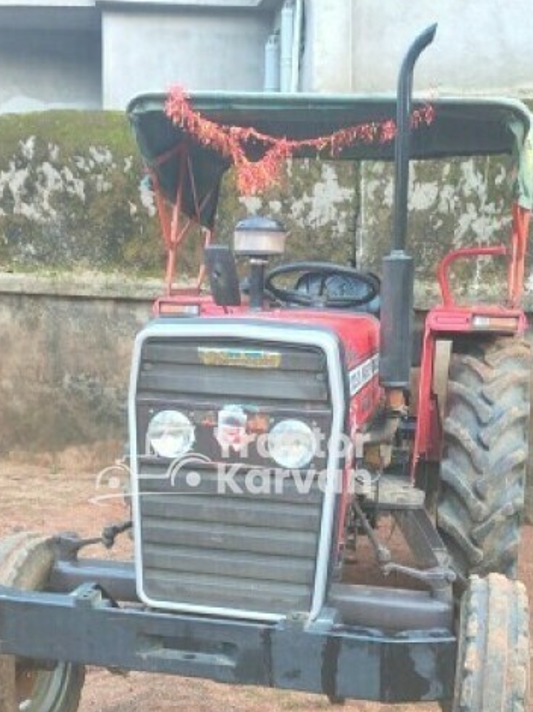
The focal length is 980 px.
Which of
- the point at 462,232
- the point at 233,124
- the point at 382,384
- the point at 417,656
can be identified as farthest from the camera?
the point at 462,232

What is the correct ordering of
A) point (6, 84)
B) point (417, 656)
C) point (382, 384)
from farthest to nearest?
1. point (6, 84)
2. point (382, 384)
3. point (417, 656)

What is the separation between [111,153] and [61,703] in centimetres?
449

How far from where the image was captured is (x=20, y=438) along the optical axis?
280 inches

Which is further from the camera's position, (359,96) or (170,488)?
(359,96)

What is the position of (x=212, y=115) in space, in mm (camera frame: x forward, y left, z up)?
(4006, 216, 942)

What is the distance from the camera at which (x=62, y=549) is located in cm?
312

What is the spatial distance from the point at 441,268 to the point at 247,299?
1108mm

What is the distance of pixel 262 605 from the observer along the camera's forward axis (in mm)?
2713

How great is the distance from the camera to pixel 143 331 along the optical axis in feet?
9.19

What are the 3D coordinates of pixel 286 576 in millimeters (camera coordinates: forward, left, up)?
(2706, -58, -618)

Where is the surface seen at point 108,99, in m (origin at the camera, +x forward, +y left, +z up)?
(9.71, 1.53, 2.45)

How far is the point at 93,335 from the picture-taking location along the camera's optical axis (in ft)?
22.7

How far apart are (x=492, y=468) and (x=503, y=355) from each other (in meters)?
0.64

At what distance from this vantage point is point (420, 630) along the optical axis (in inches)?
103

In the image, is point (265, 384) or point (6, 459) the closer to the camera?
point (265, 384)

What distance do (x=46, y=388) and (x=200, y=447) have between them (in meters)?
4.51

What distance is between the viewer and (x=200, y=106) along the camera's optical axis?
12.8ft

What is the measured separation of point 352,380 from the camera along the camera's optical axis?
114 inches

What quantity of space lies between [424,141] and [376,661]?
272 cm

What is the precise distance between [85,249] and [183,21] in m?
3.60

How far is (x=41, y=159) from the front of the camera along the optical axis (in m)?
6.96

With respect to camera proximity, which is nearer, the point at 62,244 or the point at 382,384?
the point at 382,384
